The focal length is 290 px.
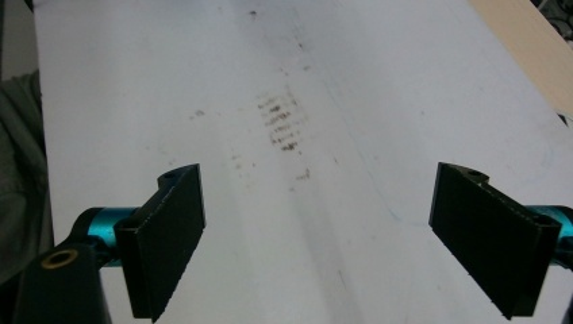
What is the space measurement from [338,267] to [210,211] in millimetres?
127

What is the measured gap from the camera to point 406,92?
0.310 metres

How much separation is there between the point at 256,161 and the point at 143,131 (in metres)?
0.124

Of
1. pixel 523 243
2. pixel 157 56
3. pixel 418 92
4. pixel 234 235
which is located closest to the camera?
pixel 523 243

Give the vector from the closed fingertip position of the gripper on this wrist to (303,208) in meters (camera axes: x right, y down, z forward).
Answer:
(0.007, 0.037, 0.161)

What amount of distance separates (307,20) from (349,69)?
3.25 inches

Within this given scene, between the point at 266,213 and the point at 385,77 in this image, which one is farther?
the point at 385,77

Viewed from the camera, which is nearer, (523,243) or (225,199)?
(523,243)

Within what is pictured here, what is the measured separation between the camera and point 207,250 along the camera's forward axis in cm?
26.4

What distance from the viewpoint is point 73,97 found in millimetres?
324

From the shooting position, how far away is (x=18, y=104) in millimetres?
362

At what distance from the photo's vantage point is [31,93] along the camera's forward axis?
0.378 metres

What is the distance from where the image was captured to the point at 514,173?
0.277 m

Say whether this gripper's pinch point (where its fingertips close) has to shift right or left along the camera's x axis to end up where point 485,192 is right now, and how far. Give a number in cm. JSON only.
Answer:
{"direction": "right", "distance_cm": 4.4}

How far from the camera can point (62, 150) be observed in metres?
0.303

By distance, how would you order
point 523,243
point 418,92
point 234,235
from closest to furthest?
point 523,243 → point 234,235 → point 418,92

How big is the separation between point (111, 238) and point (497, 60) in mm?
393

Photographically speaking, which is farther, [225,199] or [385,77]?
[385,77]

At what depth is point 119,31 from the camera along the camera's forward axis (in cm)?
35.2

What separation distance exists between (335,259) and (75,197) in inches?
10.12

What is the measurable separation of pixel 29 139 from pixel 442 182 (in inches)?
17.11

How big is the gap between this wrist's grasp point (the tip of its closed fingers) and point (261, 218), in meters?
0.169

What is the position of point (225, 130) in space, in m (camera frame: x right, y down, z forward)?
(-0.063, -0.032, 0.303)

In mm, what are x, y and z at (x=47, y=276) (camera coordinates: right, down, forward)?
(-44, 21, 54)

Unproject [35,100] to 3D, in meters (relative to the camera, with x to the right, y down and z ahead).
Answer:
(-0.320, -0.078, 0.373)

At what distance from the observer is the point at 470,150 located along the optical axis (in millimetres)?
286

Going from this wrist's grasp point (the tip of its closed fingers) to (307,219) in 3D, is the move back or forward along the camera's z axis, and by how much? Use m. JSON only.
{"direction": "forward", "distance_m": 0.157}
